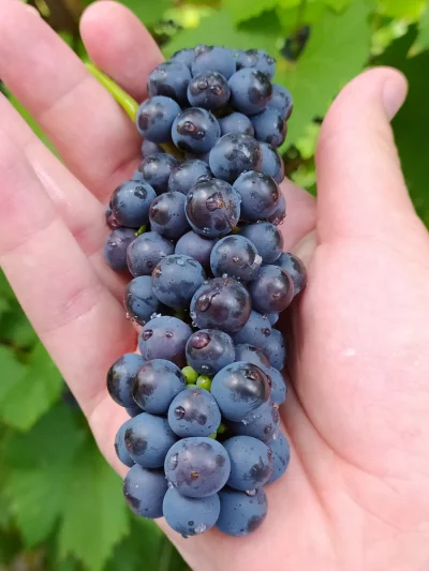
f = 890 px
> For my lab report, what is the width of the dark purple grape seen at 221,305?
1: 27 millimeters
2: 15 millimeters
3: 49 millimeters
2
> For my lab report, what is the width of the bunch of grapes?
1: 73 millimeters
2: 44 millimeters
2
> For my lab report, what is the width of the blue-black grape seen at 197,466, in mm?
16 millimeters.
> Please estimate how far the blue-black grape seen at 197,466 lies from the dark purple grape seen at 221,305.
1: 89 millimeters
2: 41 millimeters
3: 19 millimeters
2
